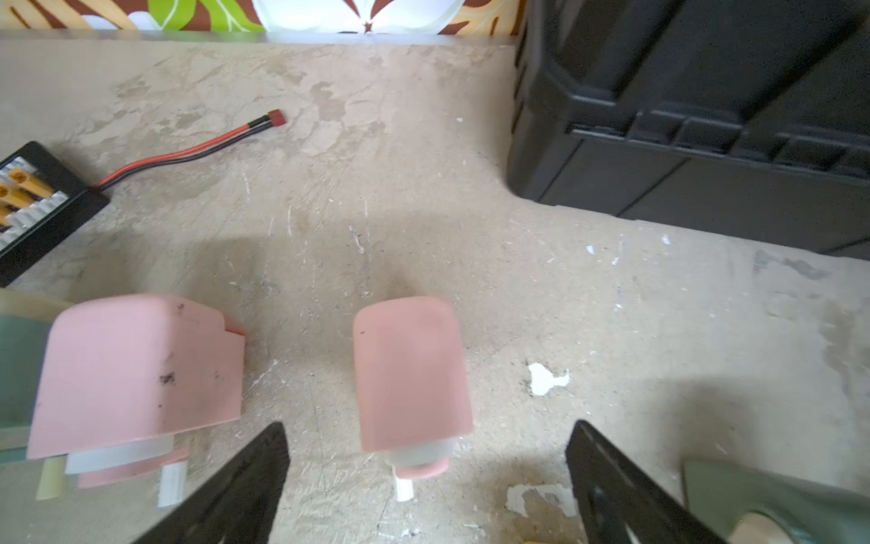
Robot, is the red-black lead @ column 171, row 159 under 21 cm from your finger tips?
No

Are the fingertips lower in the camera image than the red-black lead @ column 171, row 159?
Yes

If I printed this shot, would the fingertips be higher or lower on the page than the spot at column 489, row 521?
Higher

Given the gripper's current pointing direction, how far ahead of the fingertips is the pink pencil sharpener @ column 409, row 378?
1.7 in

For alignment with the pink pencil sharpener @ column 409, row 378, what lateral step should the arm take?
Left by 0.4 in

